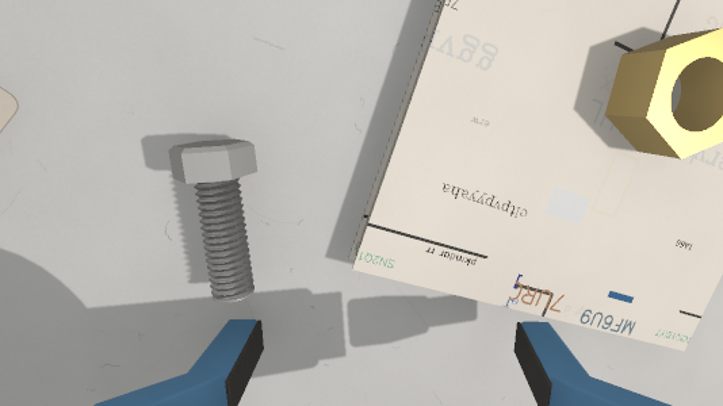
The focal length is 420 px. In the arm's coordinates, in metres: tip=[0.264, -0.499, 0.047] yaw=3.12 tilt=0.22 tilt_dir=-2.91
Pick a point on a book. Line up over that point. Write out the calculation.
Book: at (544, 148)
Where the gripper would land: (382, 317)
Gap right in the image ≈ 0.050 m
Gap up in the image ≈ 0.059 m
Image right, in the arm's axes = (cos(yaw), sin(yaw)) = (cos(3.12), sin(3.12)) = (-1.000, 0.022)
Image up, in the arm's axes = (-sin(yaw), cos(yaw)) = (-0.022, -1.000)
Move = gap right × image right + gap up × image up = 0.050 × (-1.000, 0.022) + 0.059 × (-0.022, -1.000) = (-0.051, -0.058) m
Target = tip + move = (0.264, -0.499) + (-0.051, -0.058) = (0.213, -0.557) m
Length of the move = √((-0.051)² + (-0.058)²) = 0.077 m
Already lined up (within 0.02 m)? 0.077 ≥ 0.02, so no
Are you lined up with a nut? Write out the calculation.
Nut: at (700, 96)
Where the gripper would land: (382, 317)
Gap right in the image ≈ 0.097 m
Gap up in the image ≈ 0.075 m
Image right, in the arm's axes = (cos(yaw), sin(yaw)) = (cos(3.12), sin(3.12)) = (-1.000, 0.022)
Image up, in the arm's axes = (-sin(yaw), cos(yaw)) = (-0.022, -1.000)
Move = gap right × image right + gap up × image up = 0.097 × (-1.000, 0.022) + 0.075 × (-0.022, -1.000) = (-0.099, -0.073) m
Target = tip + move = (0.264, -0.499) + (-0.099, -0.073) = (0.165, -0.572) m
Length of the move = √((-0.099)² + (-0.073)²) = 0.123 m
Lined up (within 0.02 m)? 0.123 ≥ 0.02, so no
